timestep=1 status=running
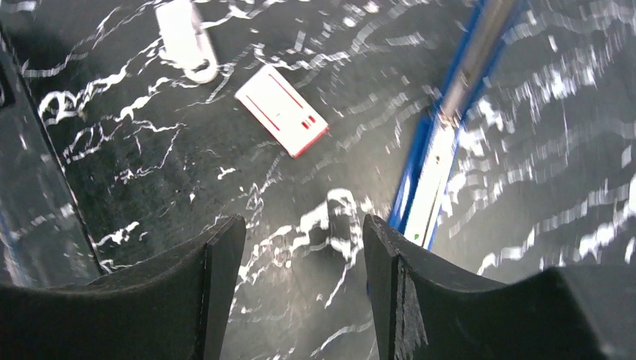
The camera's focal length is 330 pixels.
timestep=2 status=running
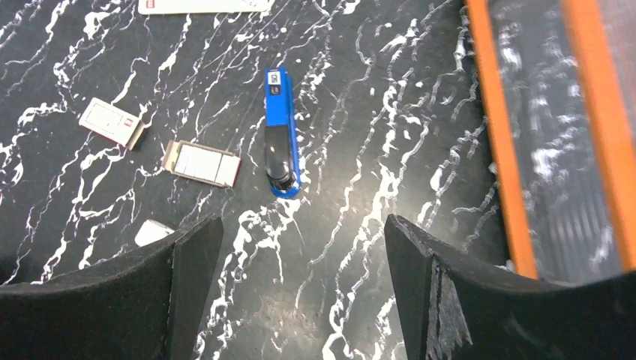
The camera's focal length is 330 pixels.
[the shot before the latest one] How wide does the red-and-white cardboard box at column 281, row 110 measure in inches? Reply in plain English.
Close to 1.5 inches.

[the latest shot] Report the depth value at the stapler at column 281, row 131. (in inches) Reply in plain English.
Roughly 13.4 inches.

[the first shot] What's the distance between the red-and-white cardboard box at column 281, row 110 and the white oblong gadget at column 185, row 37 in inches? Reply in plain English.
roughly 3.6 inches

